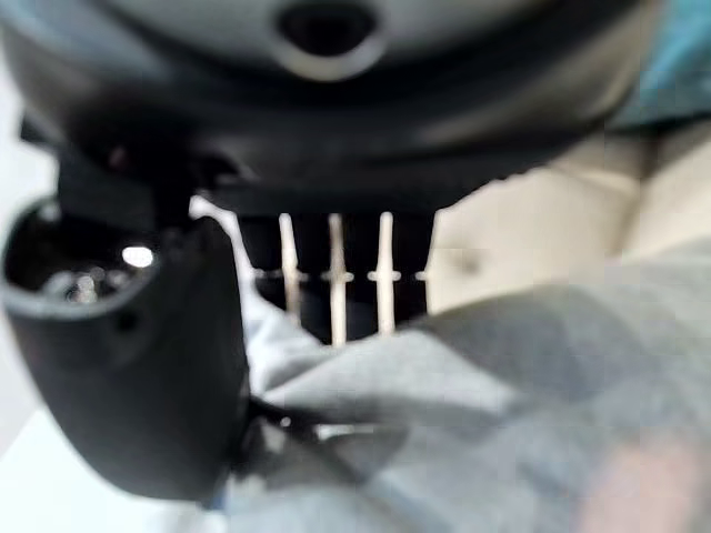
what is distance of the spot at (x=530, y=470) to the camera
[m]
0.084
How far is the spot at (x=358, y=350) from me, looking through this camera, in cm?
10.5
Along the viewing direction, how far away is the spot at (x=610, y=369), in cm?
9.1
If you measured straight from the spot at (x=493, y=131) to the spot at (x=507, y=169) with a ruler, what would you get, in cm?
1.2
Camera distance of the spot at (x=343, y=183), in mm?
65
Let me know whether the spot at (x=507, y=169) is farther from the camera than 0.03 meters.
yep
